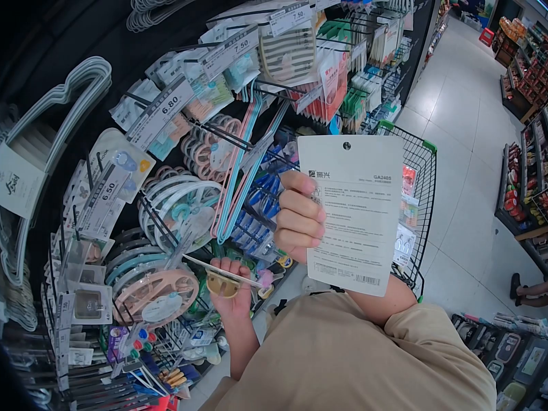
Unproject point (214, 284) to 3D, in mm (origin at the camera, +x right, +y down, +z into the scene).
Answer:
(-97, 125, 313)

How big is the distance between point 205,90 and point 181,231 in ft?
1.421

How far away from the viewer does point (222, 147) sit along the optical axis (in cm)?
65.7

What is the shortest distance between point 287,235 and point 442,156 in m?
2.147

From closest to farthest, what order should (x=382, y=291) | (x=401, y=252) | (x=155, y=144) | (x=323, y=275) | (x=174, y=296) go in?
(x=382, y=291) → (x=323, y=275) → (x=155, y=144) → (x=174, y=296) → (x=401, y=252)

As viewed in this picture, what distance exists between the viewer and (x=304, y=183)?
20.7cm

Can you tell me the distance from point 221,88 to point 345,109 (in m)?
0.690

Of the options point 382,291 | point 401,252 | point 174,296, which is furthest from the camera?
point 401,252

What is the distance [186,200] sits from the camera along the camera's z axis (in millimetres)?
605

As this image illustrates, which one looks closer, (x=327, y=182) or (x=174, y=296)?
(x=327, y=182)

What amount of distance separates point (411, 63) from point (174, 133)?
182.9cm

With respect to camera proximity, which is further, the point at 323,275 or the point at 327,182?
the point at 323,275

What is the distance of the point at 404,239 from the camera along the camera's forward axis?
76.8 centimetres

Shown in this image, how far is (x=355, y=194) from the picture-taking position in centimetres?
19.1

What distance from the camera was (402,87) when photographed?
138.3 cm

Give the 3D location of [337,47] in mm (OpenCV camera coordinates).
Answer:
(188, -516, 514)

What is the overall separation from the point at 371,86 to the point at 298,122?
0.451 meters

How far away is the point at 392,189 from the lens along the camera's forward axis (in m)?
0.167

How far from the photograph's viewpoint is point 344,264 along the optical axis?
223mm

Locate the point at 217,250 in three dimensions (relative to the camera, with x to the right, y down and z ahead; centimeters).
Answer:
(-24.8, 19.6, 88.6)

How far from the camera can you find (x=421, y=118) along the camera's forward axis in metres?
1.723

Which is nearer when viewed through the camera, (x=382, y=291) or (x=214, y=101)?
(x=382, y=291)

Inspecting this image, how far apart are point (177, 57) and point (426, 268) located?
76.19 inches
